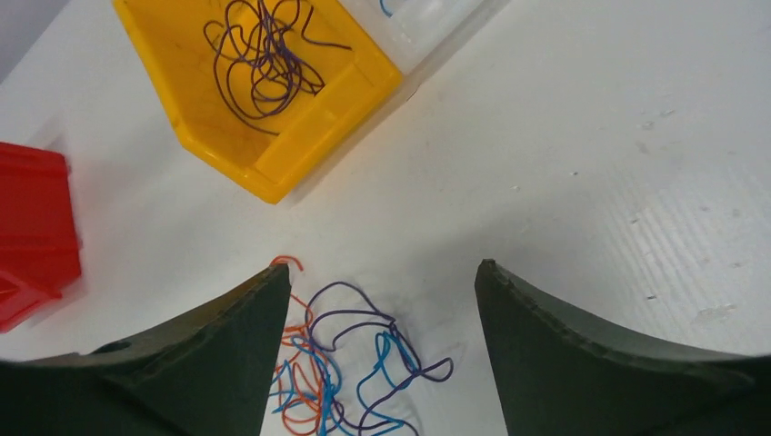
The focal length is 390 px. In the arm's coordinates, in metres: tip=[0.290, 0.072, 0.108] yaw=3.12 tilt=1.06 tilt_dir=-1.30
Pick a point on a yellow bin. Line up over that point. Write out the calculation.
Yellow bin: pixel (279, 150)
Spot straight below the gripper: (458, 266)
Gap right in the image ~ -0.101 m
Gap up in the image ~ 0.073 m
Image right, in the arm's axes = (cos(yaw), sin(yaw)) = (cos(3.12), sin(3.12)) = (-1.000, 0.022)
Image up, in the arm's axes = (-sin(yaw), cos(yaw)) = (-0.022, -1.000)
Move = gap right * image right + gap up * image up = -0.101 * (-1.000, 0.022) + 0.073 * (-0.022, -1.000) = (0.099, -0.075) m
New position = tip + move = (0.290, 0.072) + (0.099, -0.075) = (0.389, -0.003) m
Length of the move = sqrt(0.099**2 + (-0.075)**2) = 0.124 m
Lined up already (within 0.02 m)? 0.124 >= 0.02, so no
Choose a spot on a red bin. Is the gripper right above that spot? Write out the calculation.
Red bin: pixel (38, 236)
Spot straight below the gripper: (458, 266)
Gap right in the image ~ -0.403 m
Gap up in the image ~ 0.028 m
Image right, in the arm's axes = (cos(yaw), sin(yaw)) = (cos(3.12), sin(3.12)) = (-1.000, 0.022)
Image up, in the arm's axes = (-sin(yaw), cos(yaw)) = (-0.022, -1.000)
Move = gap right * image right + gap up * image up = -0.403 * (-1.000, 0.022) + 0.028 * (-0.022, -1.000) = (0.402, -0.037) m
New position = tip + move = (0.290, 0.072) + (0.402, -0.037) = (0.692, 0.035) m
Length of the move = sqrt(0.402**2 + (-0.037)**2) = 0.404 m
Lined up (within 0.02 m)? 0.404 >= 0.02, so no
